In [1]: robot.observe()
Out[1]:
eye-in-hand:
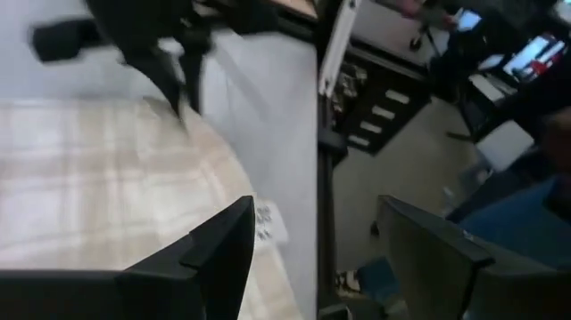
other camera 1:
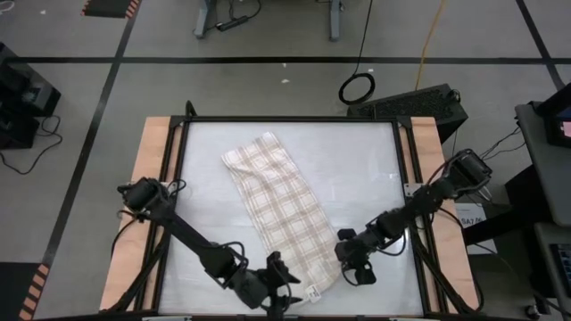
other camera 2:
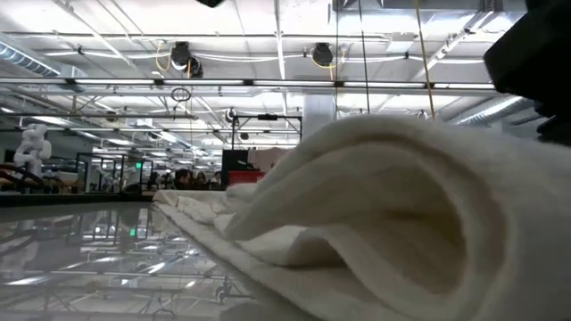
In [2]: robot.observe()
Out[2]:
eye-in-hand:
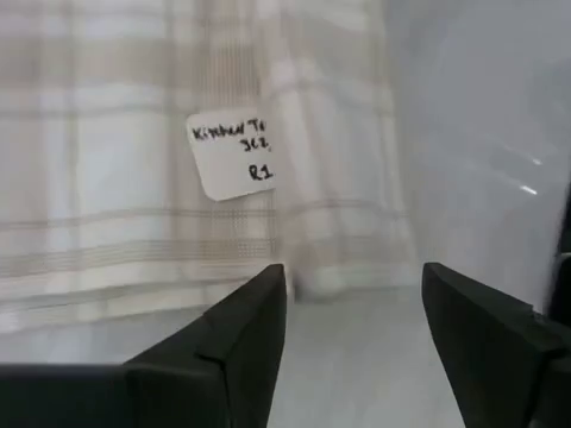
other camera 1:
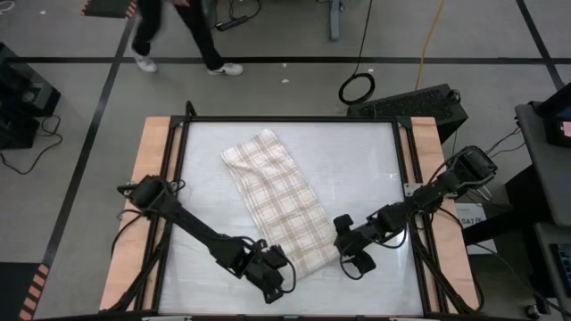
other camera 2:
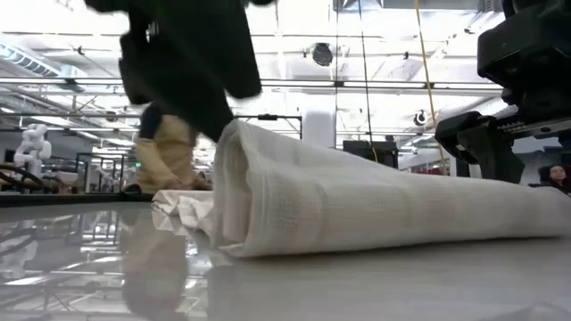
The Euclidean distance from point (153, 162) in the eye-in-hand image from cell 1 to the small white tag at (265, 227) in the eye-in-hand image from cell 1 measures 12 centimeters.
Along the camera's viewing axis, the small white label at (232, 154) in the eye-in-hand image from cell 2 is 16 centimeters out.
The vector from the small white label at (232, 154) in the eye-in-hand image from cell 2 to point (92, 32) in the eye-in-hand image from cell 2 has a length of 7 centimeters.
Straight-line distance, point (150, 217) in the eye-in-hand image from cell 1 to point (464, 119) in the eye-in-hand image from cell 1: 269 centimeters.
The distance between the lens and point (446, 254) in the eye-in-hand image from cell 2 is 17 centimeters.
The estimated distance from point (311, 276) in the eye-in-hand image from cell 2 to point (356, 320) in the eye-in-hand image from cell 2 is 4 centimeters.
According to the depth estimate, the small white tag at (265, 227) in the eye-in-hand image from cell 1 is 26 centimeters from the camera.
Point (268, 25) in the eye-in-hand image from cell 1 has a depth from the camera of 23 centimeters.
